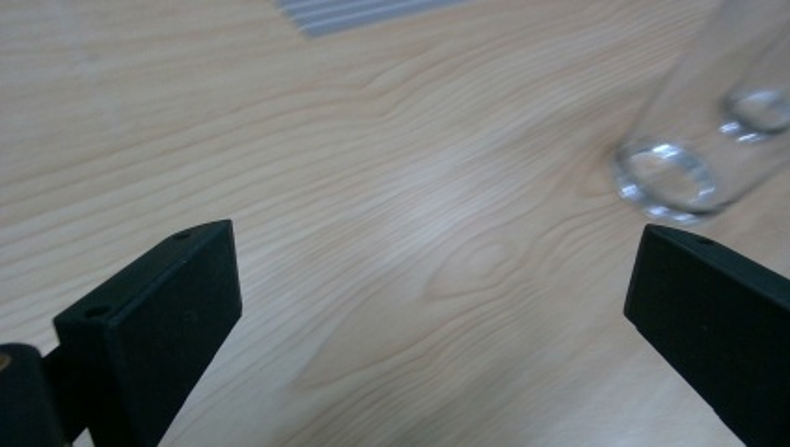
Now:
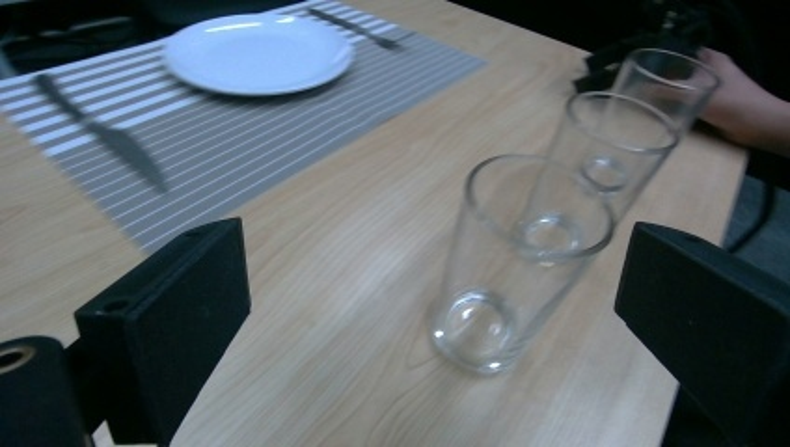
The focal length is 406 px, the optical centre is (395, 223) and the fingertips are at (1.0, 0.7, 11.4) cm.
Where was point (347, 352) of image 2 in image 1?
[513, 164]
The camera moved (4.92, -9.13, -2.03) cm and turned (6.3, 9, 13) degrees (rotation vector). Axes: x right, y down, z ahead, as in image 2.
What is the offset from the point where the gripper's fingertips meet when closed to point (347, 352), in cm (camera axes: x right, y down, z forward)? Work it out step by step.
In image 1: (513, 164)
Lens distortion: small
With the camera's turn undone = (513, 164) rotated by (-6.3, -9, -13) degrees = (435, 193)
Parallax in y = 193 - 352 = -159 px
Pixels from centre = 193 - 223 = -30 px
Depth = (focal length * move down - pixels from centre * move ahead) / parallax = (406 * (-9.13) - (-30) * (-2.03)) / (-159) = (-3706.78 - 60.9) / (-159) = -3767.68 / (-159) = 23.7 cm
Right of the camera = (x - centre x) * depth / focal length = (347 - 395) * 23.7 / 406 = -2.8 cm
Down from the camera = (y - centre y) * depth / focal length = (352 - 223) * 23.7 / 406 = 7.5 cm
Offset = (right, down, depth) - fingertips = (-2.8, 7.5, 23.7) - (1.0, 0.7, 11.4) = (-3.8, 6.8, 12.3) cm
Between the fingers? no
